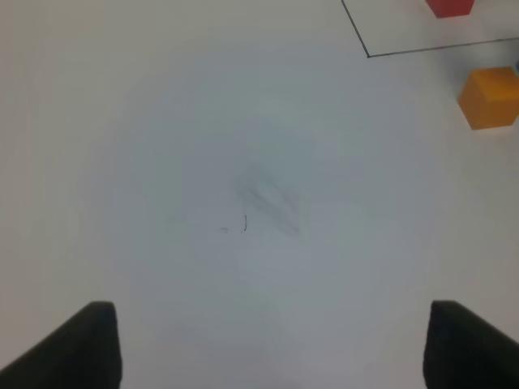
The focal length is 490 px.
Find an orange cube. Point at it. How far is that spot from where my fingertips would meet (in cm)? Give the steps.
Where the fingertips would meet: at (277, 317), depth: about 12.4 cm
Orange cube: at (489, 97), depth: about 44.2 cm
Forward = object depth - fingertip depth = 44.2 - 12.4 = 31.8 cm
Right of the fingertips: about 19.7 cm
Down from the fingertips: about -11.9 cm
Distance = sqrt(forward^2 + right^2 + down^2) = sqrt(31.8^2 + 19.7^2 + (-11.9)^2) = 39.3 cm
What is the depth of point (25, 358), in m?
0.091
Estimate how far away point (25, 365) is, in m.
0.089
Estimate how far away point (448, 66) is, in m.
0.518
